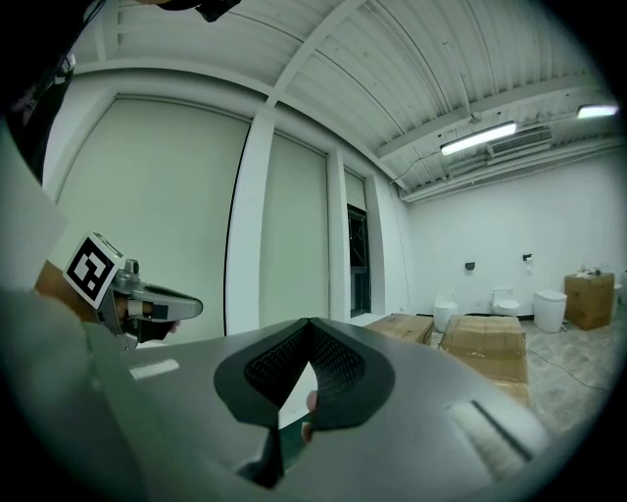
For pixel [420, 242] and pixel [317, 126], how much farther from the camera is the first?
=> around 3.5 feet
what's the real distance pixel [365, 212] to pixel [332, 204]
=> around 2.6 feet
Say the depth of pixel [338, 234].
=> around 4.9 feet
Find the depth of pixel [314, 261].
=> around 4.7 feet
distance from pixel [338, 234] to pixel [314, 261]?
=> around 1.2 feet
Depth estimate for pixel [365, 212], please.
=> around 7.0 feet
